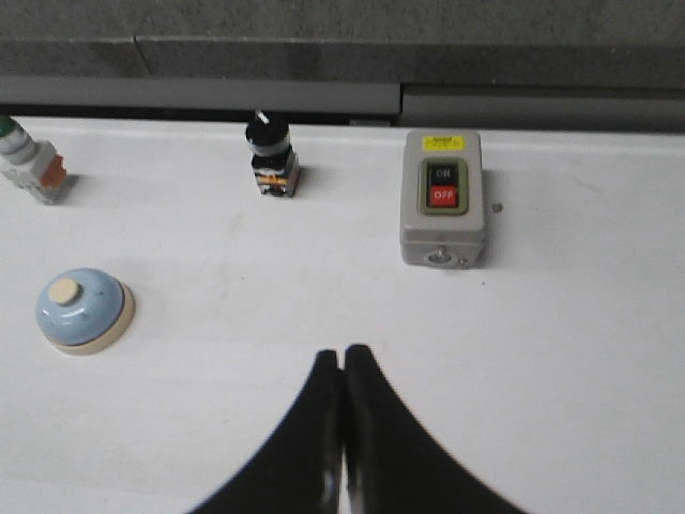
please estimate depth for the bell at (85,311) about 36.5 centimetres
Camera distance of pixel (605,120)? about 46.5 centimetres
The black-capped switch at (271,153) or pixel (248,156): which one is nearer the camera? the black-capped switch at (271,153)
